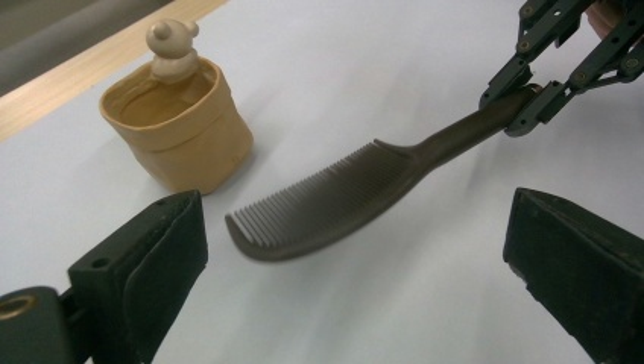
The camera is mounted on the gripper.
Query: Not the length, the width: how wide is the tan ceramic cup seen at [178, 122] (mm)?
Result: 74 mm
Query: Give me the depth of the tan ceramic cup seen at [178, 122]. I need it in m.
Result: 0.19 m
